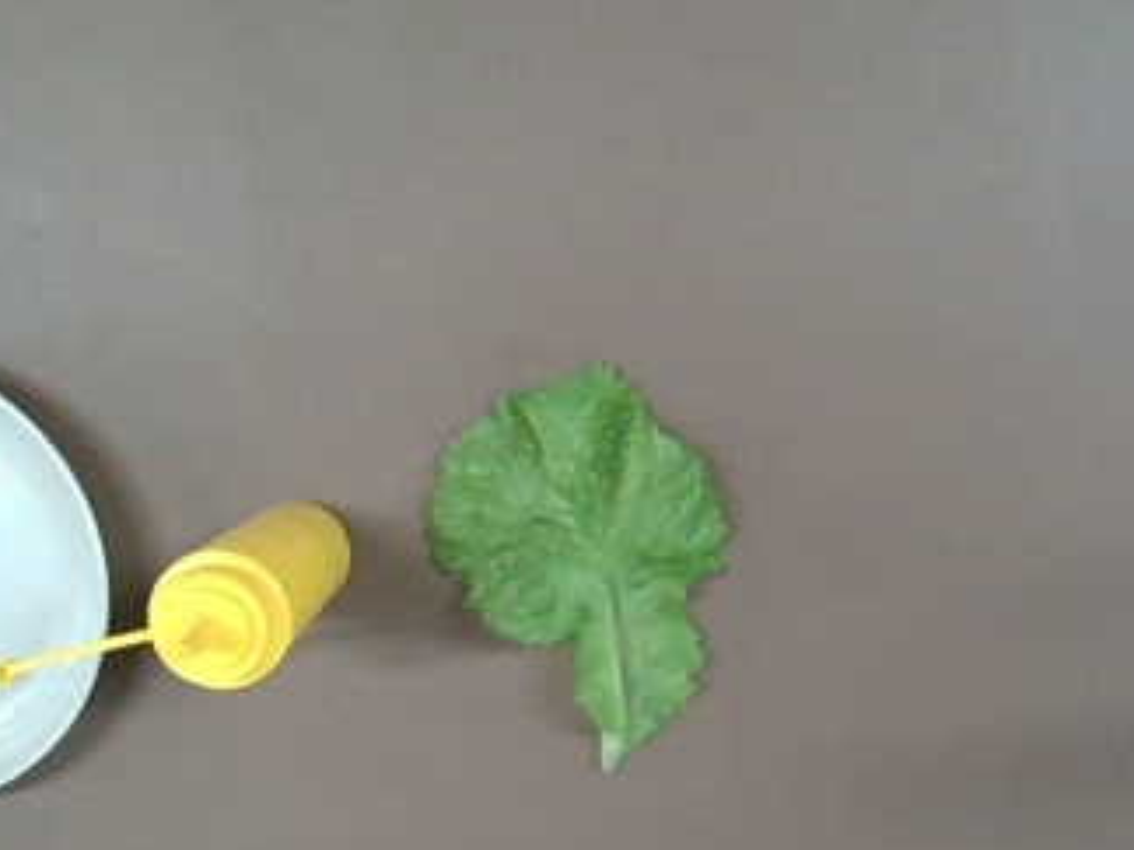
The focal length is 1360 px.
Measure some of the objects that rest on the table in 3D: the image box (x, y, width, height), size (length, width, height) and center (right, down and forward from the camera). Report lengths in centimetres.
- green leaf: [427, 364, 301, 406], [15.0, 10.8, 2.5], [1.4, 5.4, 57.0] cm

